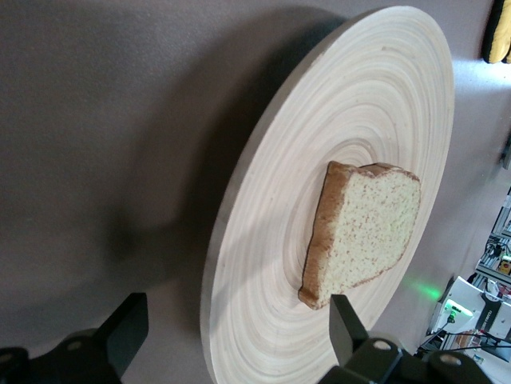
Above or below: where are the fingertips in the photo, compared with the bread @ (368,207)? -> Below.
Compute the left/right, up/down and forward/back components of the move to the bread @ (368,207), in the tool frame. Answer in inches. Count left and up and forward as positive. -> [-3.9, 1.8, 3.6]
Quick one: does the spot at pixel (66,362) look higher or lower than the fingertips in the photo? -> Lower.
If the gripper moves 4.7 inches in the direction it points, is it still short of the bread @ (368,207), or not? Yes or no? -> No.
